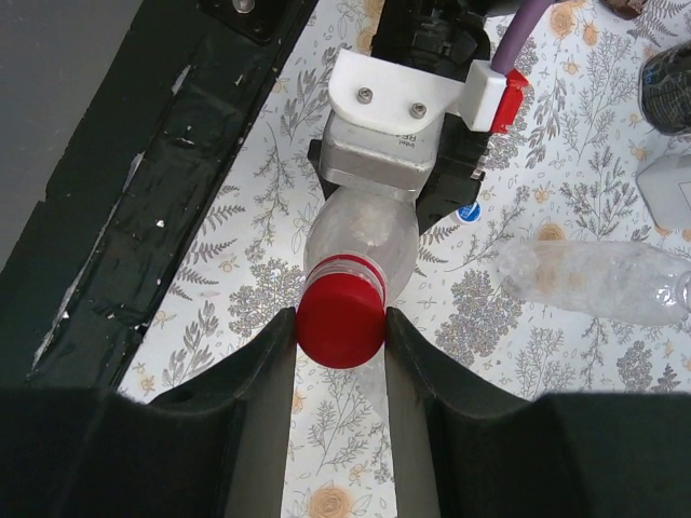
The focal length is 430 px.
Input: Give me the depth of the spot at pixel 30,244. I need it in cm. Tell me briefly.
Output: Depth: 35.6 centimetres.
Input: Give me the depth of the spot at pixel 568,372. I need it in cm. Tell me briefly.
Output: Depth: 48.5 centimetres.
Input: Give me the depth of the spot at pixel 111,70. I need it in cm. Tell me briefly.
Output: Depth: 36.3 centimetres.
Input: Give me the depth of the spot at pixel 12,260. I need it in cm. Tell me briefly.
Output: Depth: 35.4 centimetres.
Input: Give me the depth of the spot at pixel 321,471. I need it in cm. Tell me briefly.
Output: Depth: 42.5 centimetres.
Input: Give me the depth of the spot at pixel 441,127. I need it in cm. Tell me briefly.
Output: Depth: 15.8 centimetres.
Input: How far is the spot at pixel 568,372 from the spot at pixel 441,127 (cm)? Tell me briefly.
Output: 43.2 centimetres
